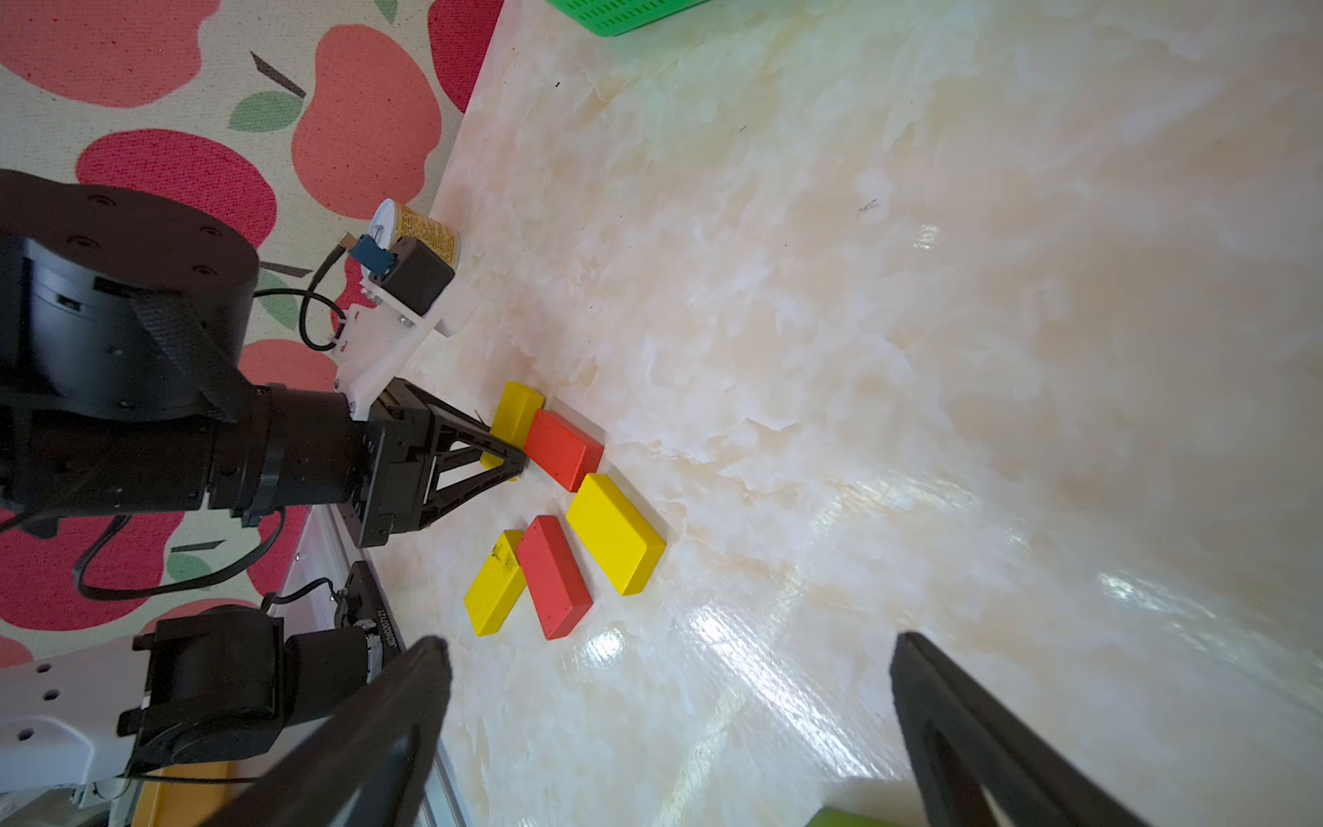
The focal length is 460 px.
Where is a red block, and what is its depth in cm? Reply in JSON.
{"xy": [562, 601], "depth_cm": 26.6}
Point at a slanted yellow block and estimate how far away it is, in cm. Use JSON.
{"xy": [521, 400], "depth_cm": 33.3}
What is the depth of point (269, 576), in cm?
64.8
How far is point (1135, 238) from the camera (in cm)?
14.8
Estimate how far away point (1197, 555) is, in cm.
12.8
